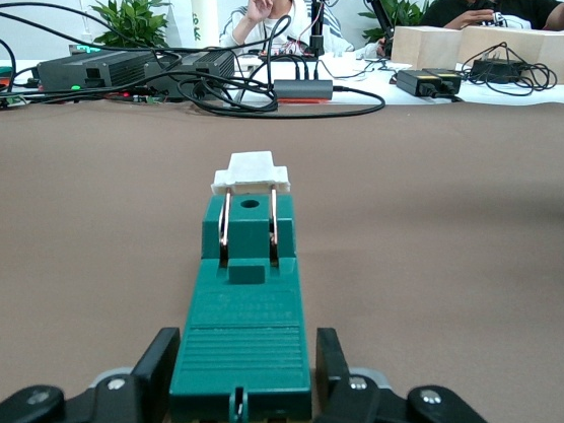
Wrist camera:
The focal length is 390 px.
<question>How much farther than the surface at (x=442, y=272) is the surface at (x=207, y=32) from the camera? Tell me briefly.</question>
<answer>It's 905 millimeters farther away.</answer>
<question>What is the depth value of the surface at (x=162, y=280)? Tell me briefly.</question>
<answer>Depth: 212 millimeters.</answer>
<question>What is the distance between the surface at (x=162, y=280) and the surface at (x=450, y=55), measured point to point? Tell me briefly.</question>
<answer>Best guess: 941 millimeters.</answer>
